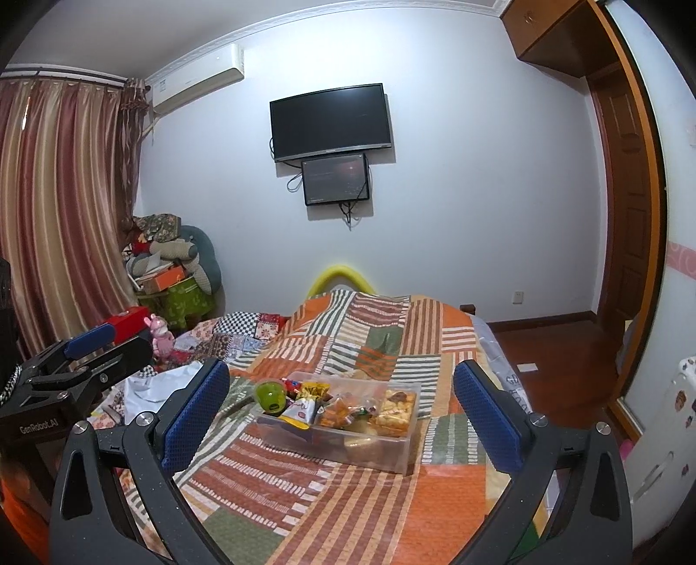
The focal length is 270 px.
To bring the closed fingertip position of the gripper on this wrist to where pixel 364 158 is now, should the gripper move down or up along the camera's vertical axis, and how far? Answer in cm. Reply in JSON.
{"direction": "up", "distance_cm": 80.2}

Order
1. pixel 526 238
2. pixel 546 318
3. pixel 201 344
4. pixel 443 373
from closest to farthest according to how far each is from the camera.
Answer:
pixel 443 373 → pixel 201 344 → pixel 526 238 → pixel 546 318

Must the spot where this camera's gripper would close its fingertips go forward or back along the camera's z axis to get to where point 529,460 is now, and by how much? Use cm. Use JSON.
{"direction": "back", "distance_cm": 8.2}

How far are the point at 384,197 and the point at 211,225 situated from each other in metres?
1.255

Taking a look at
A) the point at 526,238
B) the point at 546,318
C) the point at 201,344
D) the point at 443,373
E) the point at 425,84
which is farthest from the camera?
the point at 546,318

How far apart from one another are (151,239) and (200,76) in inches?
51.32

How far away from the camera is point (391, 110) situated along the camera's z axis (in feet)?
4.548

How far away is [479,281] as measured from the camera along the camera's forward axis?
1652 millimetres

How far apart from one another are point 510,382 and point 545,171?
1.607m

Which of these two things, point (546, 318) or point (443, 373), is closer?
point (443, 373)

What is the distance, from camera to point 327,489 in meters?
0.307

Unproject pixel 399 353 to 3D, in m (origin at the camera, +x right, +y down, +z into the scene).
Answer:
(0.174, 0.190, 0.756)

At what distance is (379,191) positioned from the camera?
156.9 cm

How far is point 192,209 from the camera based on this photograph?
178.8 cm

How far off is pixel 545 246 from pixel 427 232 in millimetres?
914

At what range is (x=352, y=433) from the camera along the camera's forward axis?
0.332 m

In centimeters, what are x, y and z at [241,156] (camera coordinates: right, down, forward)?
(-68.4, -91.4, 161.7)

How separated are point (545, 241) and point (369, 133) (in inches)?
55.32

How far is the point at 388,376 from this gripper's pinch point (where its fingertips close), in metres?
0.590

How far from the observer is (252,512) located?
254 millimetres

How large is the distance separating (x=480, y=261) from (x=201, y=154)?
2126 millimetres

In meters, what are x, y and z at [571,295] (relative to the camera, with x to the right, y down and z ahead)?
(1.837, 0.054, 1.550)

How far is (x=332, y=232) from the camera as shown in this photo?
1700 millimetres

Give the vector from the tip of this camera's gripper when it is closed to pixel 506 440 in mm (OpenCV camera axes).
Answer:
(51, 11, -66)

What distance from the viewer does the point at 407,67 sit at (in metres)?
1.257

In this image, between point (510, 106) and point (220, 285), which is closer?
point (510, 106)

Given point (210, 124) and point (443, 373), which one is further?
point (210, 124)
